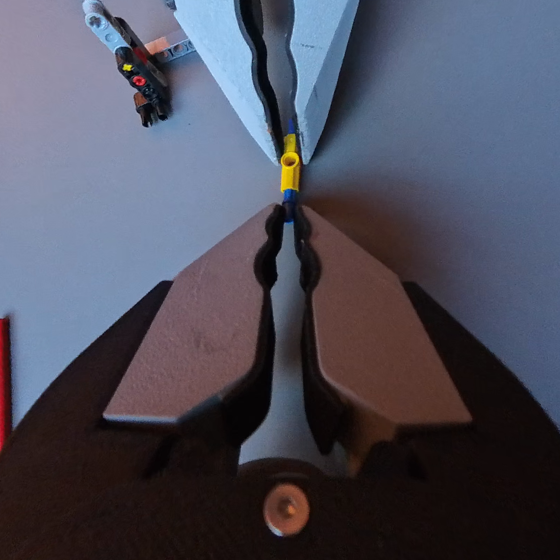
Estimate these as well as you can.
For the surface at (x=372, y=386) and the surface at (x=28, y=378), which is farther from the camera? It would be the surface at (x=28, y=378).
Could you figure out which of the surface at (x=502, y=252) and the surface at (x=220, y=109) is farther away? The surface at (x=220, y=109), it's more distant.
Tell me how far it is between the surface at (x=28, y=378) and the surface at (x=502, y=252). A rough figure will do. Straight line: 0.20 m.
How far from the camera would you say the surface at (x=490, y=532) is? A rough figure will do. Close to 0.05 m.
